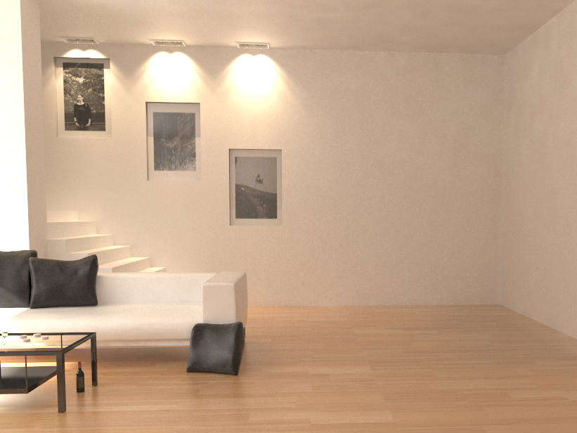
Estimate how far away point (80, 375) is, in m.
4.73
